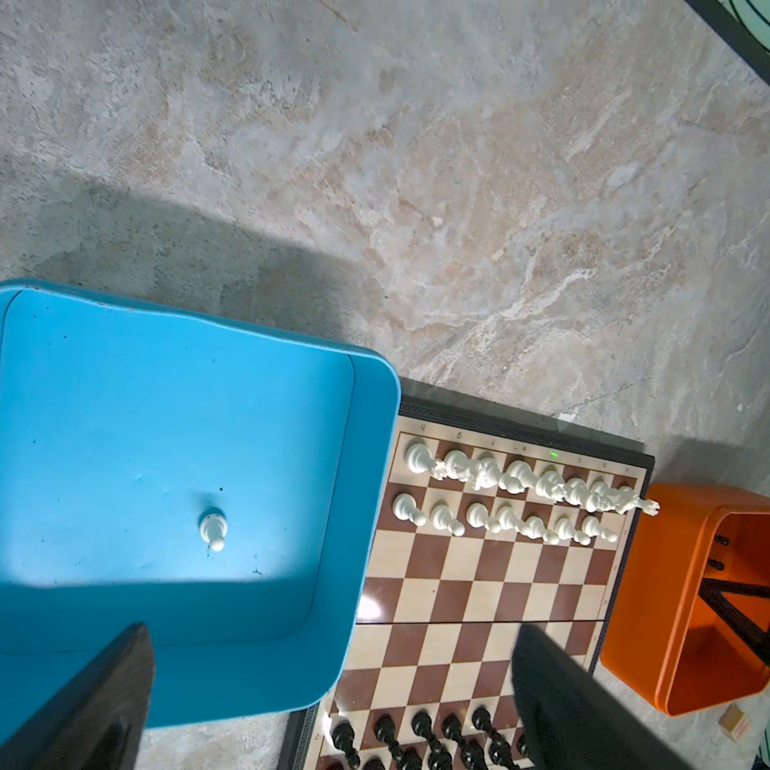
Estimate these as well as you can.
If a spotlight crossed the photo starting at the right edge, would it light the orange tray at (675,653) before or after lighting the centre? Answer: before
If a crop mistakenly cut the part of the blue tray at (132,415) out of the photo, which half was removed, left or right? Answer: left
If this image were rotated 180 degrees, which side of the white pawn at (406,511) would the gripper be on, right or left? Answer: right
